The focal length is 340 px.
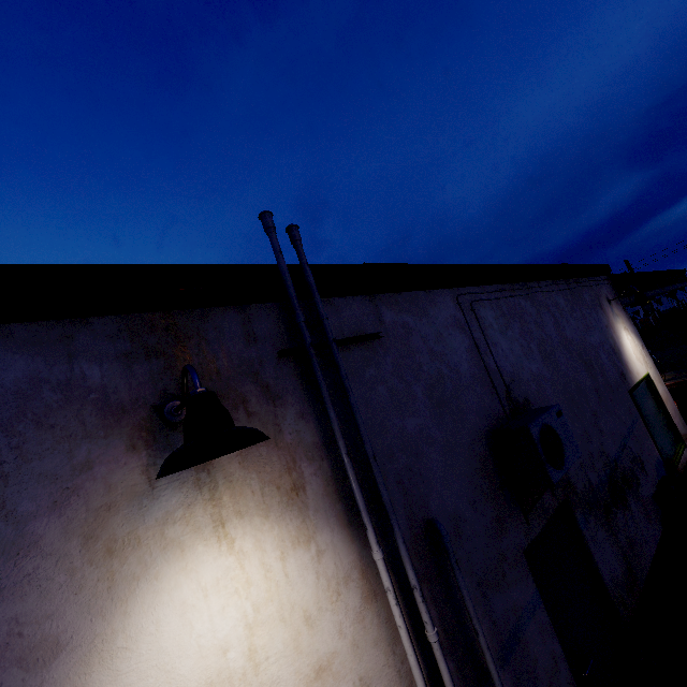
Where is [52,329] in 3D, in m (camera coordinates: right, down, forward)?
(-1.43, -0.07, 1.69)

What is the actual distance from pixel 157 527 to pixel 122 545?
145 millimetres

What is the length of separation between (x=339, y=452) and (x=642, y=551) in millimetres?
4794

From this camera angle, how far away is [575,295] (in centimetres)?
634

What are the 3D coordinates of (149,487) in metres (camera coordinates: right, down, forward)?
(-0.96, 0.71, 1.69)

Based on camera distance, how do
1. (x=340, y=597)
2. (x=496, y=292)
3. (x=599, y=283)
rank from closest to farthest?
(x=340, y=597) → (x=496, y=292) → (x=599, y=283)

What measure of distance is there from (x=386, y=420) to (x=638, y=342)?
796 centimetres

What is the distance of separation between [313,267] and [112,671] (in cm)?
245

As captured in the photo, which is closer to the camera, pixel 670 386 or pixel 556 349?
pixel 556 349

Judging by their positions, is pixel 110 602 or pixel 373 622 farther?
pixel 373 622

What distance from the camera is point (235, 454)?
1978mm

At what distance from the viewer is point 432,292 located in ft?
12.1

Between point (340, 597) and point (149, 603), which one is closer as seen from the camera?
point (149, 603)

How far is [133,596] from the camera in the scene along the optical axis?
1525 mm

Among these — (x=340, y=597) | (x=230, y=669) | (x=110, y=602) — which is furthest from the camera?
(x=340, y=597)

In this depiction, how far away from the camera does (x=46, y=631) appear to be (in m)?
1.35

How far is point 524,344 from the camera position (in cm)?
450

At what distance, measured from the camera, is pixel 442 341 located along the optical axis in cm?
350

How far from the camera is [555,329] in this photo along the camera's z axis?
17.3ft

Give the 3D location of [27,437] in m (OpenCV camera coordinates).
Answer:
(-1.39, 0.41, 1.51)

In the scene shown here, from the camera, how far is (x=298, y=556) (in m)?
1.98

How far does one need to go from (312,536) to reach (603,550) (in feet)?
12.4

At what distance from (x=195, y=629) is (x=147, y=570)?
36cm
